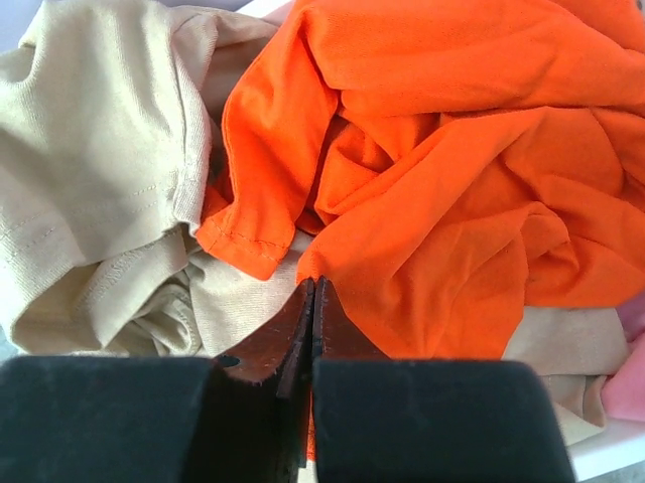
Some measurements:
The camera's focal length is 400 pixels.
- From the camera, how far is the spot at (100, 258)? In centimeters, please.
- Looks like 15.5 centimeters.
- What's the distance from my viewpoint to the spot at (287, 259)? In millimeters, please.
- The camera is 167 millimeters from the spot at (287, 259).
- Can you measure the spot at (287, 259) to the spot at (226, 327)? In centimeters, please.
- About 4.1 centimeters.
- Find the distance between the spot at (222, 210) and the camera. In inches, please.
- It's 5.8 inches away.
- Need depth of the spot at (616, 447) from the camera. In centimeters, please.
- About 14.9 centimeters.
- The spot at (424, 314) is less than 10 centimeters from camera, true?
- No.
